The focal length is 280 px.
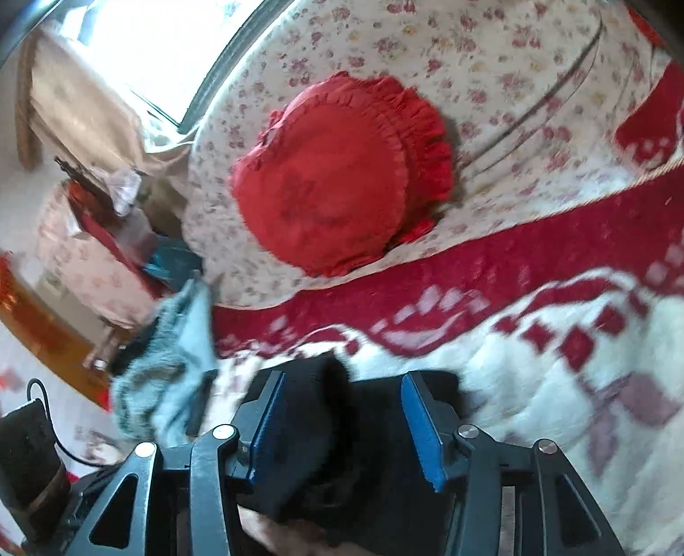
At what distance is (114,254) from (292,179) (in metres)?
1.17

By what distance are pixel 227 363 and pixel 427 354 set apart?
47.3cm

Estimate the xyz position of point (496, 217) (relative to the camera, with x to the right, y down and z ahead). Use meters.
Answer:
(0.197, -0.082, 0.313)

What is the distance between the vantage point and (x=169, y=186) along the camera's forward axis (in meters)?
1.13

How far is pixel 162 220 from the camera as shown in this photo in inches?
46.81

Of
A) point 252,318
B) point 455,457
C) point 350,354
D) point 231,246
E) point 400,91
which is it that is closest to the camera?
point 455,457

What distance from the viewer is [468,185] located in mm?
388

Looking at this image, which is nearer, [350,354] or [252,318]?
[350,354]

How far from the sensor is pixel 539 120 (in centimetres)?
27.7

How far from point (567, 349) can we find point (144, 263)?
127.8 cm

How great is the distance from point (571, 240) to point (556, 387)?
0.13m

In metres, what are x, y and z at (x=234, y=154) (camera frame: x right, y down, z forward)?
(-0.279, -0.333, 0.645)

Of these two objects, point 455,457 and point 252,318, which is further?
point 252,318

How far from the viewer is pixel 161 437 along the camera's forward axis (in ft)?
1.48

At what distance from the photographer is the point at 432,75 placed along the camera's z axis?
1.171 feet

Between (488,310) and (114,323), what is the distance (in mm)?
1854

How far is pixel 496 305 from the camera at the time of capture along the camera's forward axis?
193 mm

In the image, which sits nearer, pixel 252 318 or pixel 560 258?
pixel 560 258

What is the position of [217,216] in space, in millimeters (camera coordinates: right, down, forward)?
(-396, -205, 815)

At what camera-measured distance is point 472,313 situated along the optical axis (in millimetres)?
204

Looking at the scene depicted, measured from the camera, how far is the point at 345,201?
1.338 ft

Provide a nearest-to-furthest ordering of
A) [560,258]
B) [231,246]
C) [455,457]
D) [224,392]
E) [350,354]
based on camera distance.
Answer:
1. [455,457]
2. [560,258]
3. [350,354]
4. [224,392]
5. [231,246]

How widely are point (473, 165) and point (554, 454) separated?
0.41m
